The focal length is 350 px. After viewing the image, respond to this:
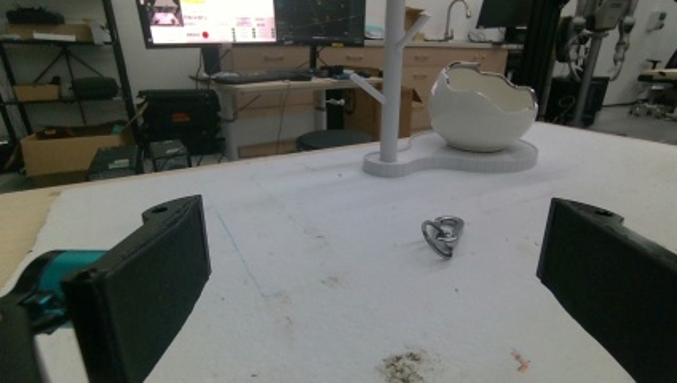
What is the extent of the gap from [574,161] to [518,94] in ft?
0.464

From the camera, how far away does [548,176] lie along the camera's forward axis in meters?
0.436

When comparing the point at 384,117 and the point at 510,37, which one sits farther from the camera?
the point at 510,37

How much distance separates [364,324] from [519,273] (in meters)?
0.116

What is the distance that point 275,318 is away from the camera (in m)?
0.180

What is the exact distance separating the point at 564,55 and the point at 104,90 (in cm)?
352.3

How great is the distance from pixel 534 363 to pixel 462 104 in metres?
0.314

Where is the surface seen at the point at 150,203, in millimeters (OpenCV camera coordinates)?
(-176, 12, 326)

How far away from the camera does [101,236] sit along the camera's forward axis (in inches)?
10.23

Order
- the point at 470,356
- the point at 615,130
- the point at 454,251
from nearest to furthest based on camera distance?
1. the point at 470,356
2. the point at 454,251
3. the point at 615,130

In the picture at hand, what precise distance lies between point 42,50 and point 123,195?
105.30 inches

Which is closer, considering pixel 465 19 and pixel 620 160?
pixel 620 160

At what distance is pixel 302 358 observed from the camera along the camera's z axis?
0.508 feet

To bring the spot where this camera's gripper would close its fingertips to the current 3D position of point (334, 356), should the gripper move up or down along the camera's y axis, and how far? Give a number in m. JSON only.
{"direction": "down", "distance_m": 0.069}

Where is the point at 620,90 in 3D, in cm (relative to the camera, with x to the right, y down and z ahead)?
(316.3, -112.4, 382.3)

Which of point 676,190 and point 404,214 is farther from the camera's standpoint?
point 676,190

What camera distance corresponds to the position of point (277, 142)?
203.7cm

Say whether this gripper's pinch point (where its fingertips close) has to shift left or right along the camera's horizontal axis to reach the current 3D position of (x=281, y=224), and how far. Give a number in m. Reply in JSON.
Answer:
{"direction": "left", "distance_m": 0.057}

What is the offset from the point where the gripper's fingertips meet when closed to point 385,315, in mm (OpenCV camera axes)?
(15, 60, 71)

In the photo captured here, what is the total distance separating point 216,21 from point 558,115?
10.996 ft

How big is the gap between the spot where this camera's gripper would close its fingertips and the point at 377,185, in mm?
277

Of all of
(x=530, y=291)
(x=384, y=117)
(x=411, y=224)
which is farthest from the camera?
(x=384, y=117)

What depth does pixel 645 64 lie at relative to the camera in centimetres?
376.4

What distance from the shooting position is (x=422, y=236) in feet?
0.900

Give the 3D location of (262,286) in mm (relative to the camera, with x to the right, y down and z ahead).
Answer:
(-44, 57, 206)

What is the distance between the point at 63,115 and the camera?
7.446 ft

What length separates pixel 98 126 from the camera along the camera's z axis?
214.3 centimetres
